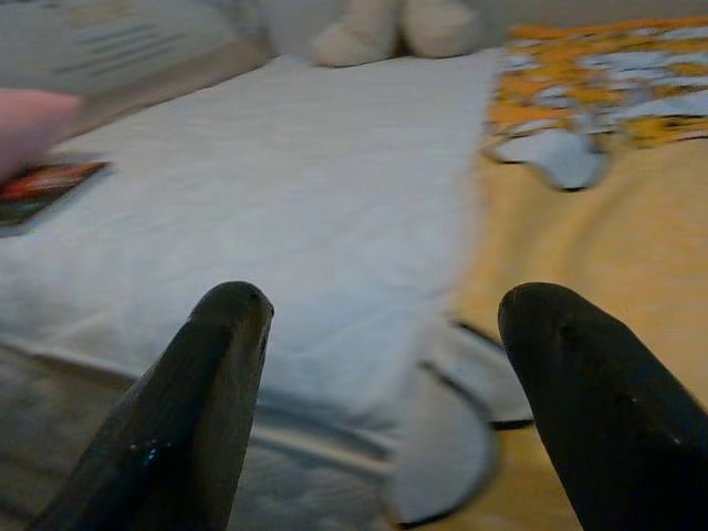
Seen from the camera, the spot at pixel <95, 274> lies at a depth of 47.5 cm.
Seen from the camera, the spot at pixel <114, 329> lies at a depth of 42.5 cm.
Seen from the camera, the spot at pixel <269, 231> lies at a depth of 48.8 cm.
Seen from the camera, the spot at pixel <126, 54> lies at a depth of 103.9 cm.
